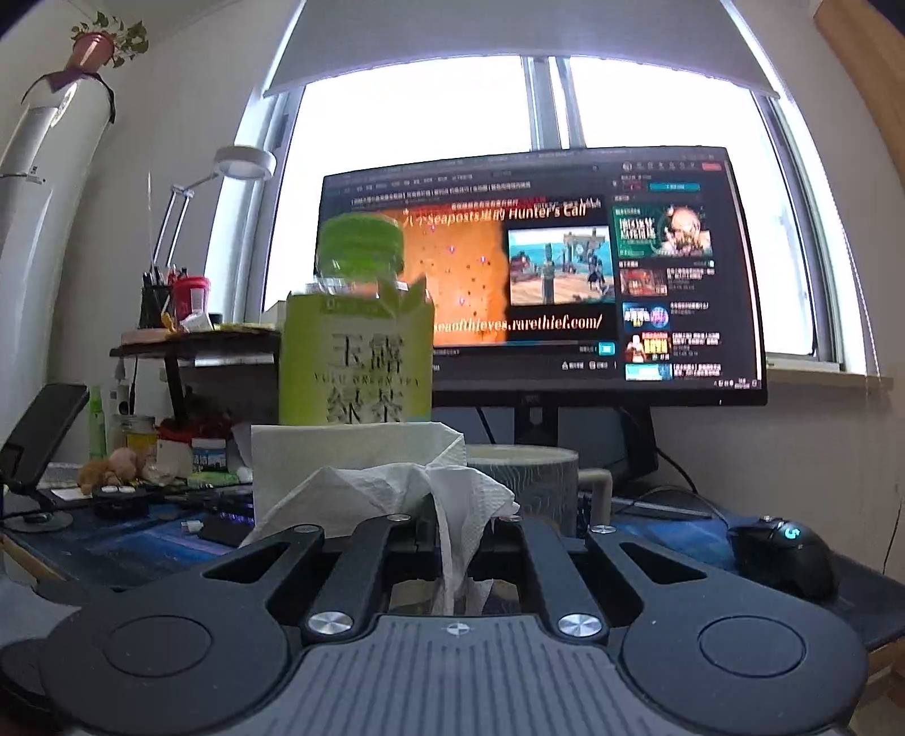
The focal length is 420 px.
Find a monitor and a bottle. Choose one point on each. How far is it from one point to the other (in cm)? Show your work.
Monitor: at (589, 277), depth ~ 47.2 cm
Bottle: at (356, 354), depth ~ 16.1 cm
Offset across the image ~ 23.8 cm
Depth offset = 47.2 - 16.1 = 31.1 cm
Straight-line distance = sqrt(offset across the image**2 + depth offset**2) = sqrt(23.8**2 + 31.1**2) = 39.2 cm
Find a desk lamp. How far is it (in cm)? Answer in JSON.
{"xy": [233, 162], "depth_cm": 45.6}
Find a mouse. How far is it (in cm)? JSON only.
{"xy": [778, 553], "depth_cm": 20.2}
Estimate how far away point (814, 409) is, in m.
0.57
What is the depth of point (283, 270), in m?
0.88
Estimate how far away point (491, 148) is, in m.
0.80
